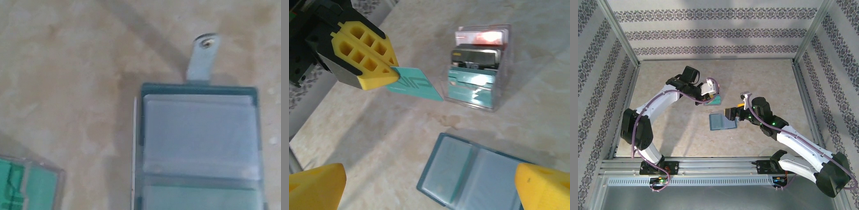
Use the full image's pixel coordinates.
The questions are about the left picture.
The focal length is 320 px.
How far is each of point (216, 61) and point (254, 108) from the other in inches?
2.32

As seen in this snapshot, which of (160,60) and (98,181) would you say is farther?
(160,60)

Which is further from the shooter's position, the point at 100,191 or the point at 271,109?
the point at 271,109

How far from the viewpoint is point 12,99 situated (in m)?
0.292

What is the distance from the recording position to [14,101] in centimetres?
29.2

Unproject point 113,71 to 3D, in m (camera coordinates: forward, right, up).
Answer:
(0.305, -0.025, 0.031)

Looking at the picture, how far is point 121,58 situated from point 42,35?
0.274 ft

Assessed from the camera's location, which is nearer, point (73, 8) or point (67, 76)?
point (67, 76)

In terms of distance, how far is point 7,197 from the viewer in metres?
0.219

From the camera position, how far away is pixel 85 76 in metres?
0.302

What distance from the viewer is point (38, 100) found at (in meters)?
0.293

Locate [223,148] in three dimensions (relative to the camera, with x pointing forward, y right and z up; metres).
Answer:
(0.270, 0.068, -0.037)

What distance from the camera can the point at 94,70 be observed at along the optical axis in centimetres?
30.5

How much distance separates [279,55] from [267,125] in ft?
0.245

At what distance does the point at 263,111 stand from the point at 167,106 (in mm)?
88

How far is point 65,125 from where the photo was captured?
0.284 meters

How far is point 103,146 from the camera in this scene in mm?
278
